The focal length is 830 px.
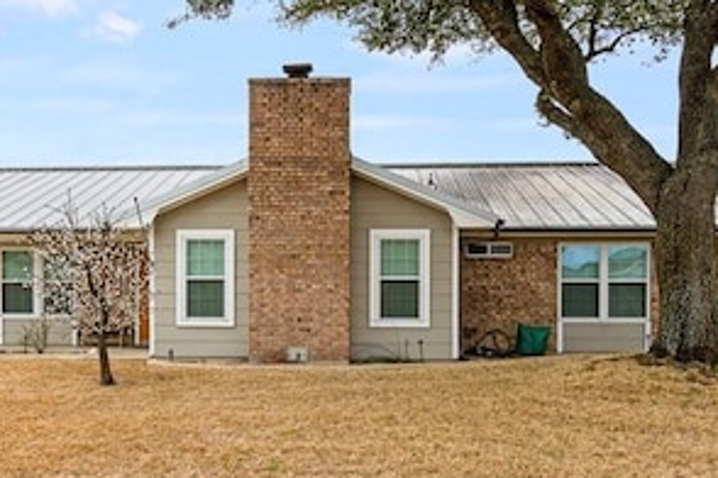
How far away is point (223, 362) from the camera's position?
46.0 feet

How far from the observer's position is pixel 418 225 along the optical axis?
14.7 m

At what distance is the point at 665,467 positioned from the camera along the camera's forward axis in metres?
7.43

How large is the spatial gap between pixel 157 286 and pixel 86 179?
7.84 meters

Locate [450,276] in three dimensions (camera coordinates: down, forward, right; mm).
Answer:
(697, 14777, 1590)

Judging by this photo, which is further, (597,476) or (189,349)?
(189,349)

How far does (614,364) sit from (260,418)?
4.98m

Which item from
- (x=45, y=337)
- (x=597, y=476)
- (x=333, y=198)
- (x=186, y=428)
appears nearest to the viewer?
(x=597, y=476)

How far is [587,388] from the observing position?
33.5ft

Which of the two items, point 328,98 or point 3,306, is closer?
point 328,98

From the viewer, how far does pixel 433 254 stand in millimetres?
14792

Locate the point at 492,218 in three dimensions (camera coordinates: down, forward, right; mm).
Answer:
(-330, 14740, 2292)

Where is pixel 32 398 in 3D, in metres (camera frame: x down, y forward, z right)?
(2.08, 10.31, -4.24)

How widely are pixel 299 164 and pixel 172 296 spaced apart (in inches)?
129

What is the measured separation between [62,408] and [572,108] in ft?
26.0

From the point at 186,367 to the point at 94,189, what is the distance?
8864 mm

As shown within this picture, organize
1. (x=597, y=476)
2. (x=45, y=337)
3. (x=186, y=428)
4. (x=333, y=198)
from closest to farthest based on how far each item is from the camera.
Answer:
(x=597, y=476) < (x=186, y=428) < (x=333, y=198) < (x=45, y=337)

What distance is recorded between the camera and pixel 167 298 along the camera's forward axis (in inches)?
572

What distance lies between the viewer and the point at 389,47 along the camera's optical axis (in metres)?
15.4

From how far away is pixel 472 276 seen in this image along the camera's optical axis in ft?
55.3

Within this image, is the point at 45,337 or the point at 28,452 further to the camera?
the point at 45,337

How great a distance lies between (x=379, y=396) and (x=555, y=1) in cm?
785

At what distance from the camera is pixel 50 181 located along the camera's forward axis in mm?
20793
